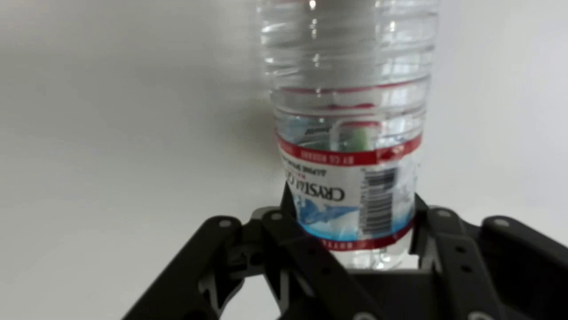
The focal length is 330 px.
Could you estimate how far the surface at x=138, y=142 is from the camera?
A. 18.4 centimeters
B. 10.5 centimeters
A. 18.4 centimeters
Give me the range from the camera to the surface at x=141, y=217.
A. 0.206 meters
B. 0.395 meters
A. 0.206 meters
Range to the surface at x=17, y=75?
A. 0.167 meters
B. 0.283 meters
A. 0.167 meters
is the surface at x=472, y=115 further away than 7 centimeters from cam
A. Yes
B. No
A. Yes
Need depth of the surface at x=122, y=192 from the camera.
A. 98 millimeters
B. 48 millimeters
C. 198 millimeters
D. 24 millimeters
C. 198 millimeters
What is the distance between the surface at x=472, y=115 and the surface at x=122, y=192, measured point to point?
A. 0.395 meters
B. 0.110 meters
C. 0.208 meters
C. 0.208 meters
